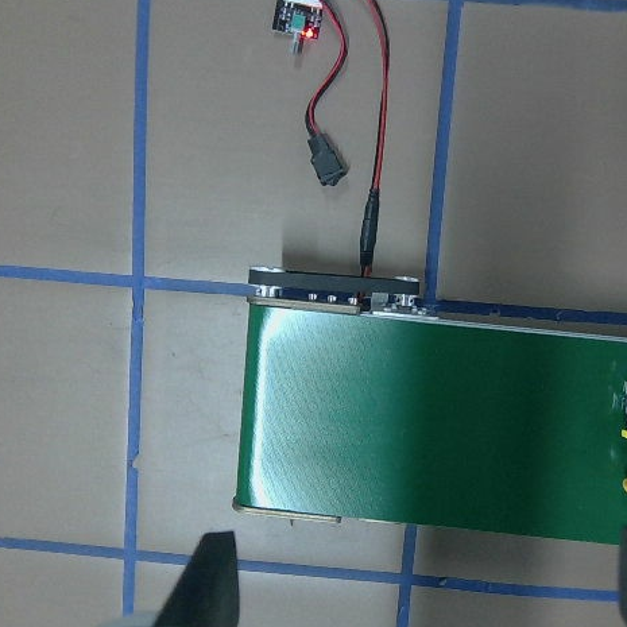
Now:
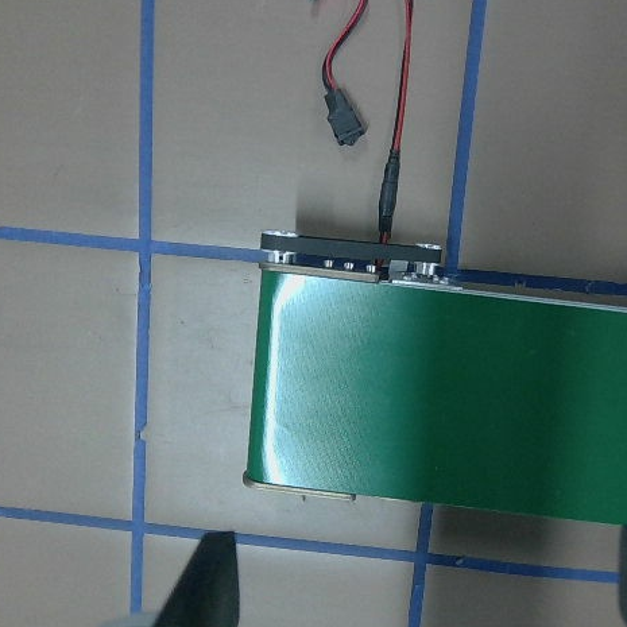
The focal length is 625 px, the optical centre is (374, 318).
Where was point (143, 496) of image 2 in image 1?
[135, 524]
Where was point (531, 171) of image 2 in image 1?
[503, 208]
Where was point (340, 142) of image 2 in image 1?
[323, 183]
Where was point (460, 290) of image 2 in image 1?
[438, 320]
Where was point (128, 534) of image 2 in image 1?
[120, 562]
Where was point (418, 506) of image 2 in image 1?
[402, 528]
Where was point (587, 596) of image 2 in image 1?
[567, 614]
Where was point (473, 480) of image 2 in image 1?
[453, 501]
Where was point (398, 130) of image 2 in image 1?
[377, 171]
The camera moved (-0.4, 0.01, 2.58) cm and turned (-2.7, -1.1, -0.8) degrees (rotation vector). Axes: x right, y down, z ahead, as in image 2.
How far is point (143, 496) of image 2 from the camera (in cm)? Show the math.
Same point in image 1: (135, 524)
Lens distortion: small
Corrected for the turn = (135, 524) rotated by (2.7, 1.1, 0.8) degrees = (149, 487)
Shift in y = 487 − 496 = -9 px, too small to triangulate
Depth ≈ 52.6 cm
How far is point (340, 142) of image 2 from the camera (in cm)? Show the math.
Same point in image 1: (323, 183)
Lens distortion: small
Corrected for the turn = (323, 183) rotated by (2.7, 1.1, 0.8) degrees = (337, 151)
Shift in y = 151 − 142 = 9 px, too small to triangulate
Depth ≈ 45.8 cm
